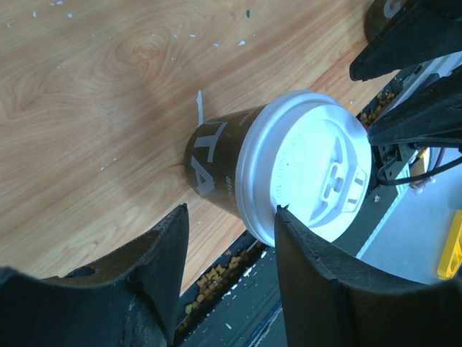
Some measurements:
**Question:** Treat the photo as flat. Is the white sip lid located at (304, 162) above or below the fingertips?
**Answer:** above

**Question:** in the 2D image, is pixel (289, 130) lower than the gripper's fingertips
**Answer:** no

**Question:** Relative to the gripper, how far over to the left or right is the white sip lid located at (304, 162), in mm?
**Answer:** right 37

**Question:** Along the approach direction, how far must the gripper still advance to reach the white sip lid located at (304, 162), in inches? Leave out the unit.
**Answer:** 1.0

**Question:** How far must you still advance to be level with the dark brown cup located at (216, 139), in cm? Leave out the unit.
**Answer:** 5.6

